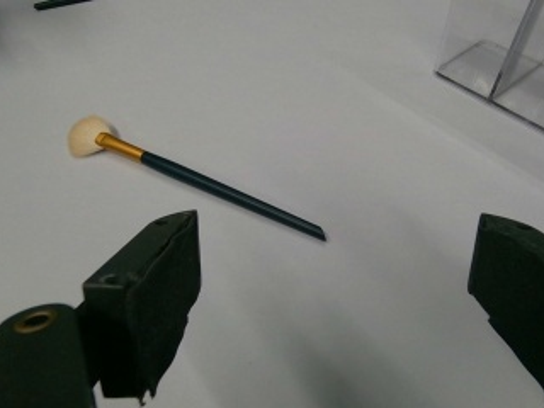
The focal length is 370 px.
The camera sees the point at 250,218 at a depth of 178mm.
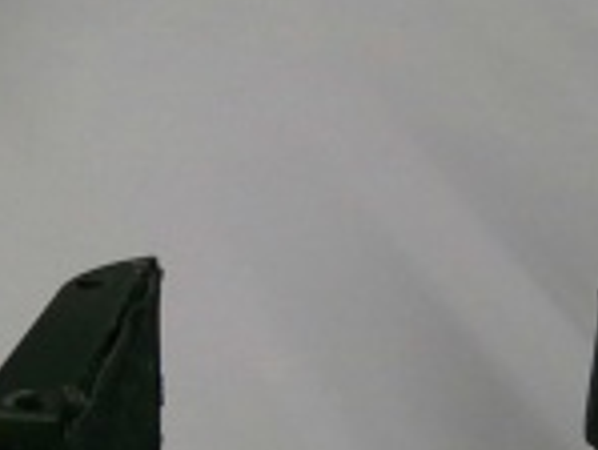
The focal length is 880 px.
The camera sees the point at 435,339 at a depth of 214mm.
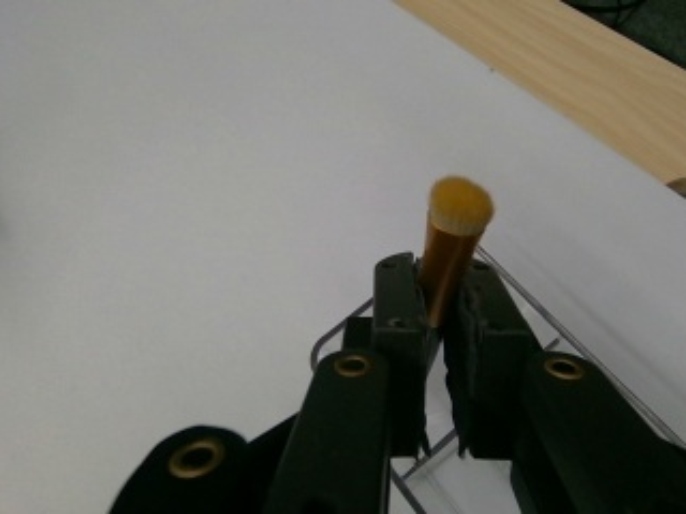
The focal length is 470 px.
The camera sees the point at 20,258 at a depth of 312mm.
